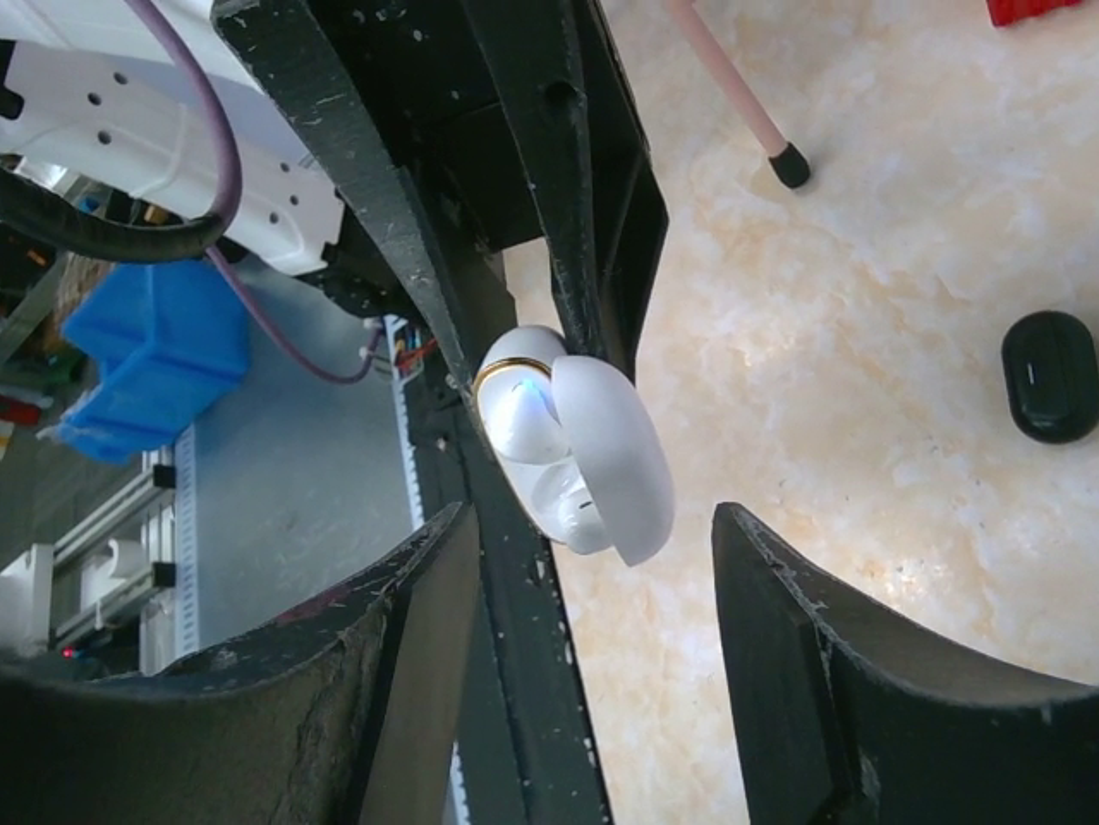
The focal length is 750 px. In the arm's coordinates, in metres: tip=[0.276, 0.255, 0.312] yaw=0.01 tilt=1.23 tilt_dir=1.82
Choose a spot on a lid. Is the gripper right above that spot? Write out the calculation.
Lid: pixel (617, 451)
Where the gripper would land: (624, 526)
Error right in the image ≈ 0.005 m
Error up in the image ≈ 0.013 m
Image right, in the arm's axes = (cos(yaw), sin(yaw)) = (cos(0.01), sin(0.01)) = (1.000, 0.010)
Image up, in the arm's axes = (-sin(yaw), cos(yaw)) = (-0.010, 1.000)
Move = error right × image right + error up × image up = 0.005 × (1.000, 0.010) + 0.013 × (-0.010, 1.000) = (0.005, 0.013) m
New position = tip + move = (0.276, 0.255) + (0.005, 0.013) = (0.281, 0.268) m
Length of the move = √(0.005² + 0.013²) = 0.014 m
Lined up (within 0.02 m)? 0.014 < 0.02, so yes
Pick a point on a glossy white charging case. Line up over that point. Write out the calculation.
Glossy white charging case: pixel (562, 411)
Where the gripper would land: (624, 526)
Error right in the image ≈ -0.004 m
Error up in the image ≈ 0.021 m
Image right, in the arm's axes = (cos(yaw), sin(yaw)) = (cos(0.01), sin(0.01)) = (1.000, 0.010)
Image up, in the arm's axes = (-sin(yaw), cos(yaw)) = (-0.010, 1.000)
Move = error right × image right + error up × image up = -0.004 × (1.000, 0.010) + 0.021 × (-0.010, 1.000) = (-0.004, 0.021) m
New position = tip + move = (0.276, 0.255) + (-0.004, 0.021) = (0.272, 0.276) m
Length of the move = √((-0.004)² + 0.021²) = 0.021 m
Lined up already (within 0.02 m)? 0.021 ≥ 0.02, so no
